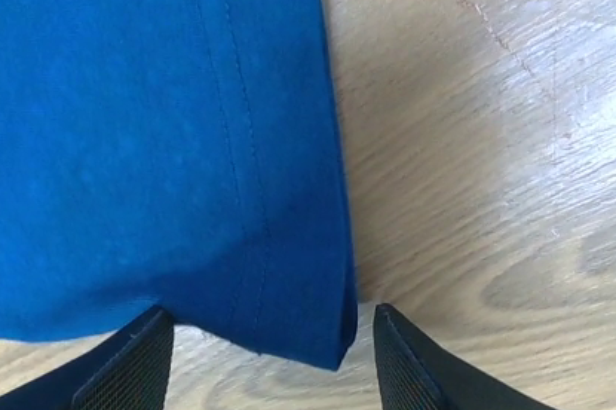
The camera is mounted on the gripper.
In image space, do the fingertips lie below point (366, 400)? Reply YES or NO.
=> NO.
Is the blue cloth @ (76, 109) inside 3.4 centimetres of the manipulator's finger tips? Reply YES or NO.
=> NO.
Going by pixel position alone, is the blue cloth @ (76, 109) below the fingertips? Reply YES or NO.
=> NO.
